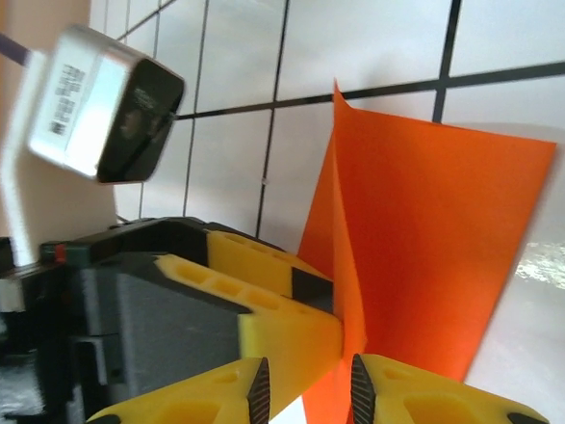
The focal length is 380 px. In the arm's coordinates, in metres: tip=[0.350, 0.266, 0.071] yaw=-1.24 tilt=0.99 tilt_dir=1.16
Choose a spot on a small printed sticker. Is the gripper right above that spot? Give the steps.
Small printed sticker: at (68, 93)
Spot straight below the gripper: (434, 348)
Error right in the picture ≈ -0.052 m
Error up in the picture ≈ 0.079 m
Picture right, in the arm's axes = (cos(yaw), sin(yaw)) = (cos(-1.24), sin(-1.24)) = (0.325, -0.946)
Picture up, in the arm's axes = (-sin(yaw), cos(yaw)) = (0.946, 0.325)
Move = error right · picture right + error up · picture up = -0.052 · (0.325, -0.946) + 0.079 · (0.946, 0.325) = (0.058, 0.075) m
New position = tip + move = (0.350, 0.266) + (0.058, 0.075) = (0.408, 0.341) m
Length of the move = √(0.058² + 0.075²) = 0.095 m
Lined up (within 0.02 m)? 0.095 ≥ 0.02, so no
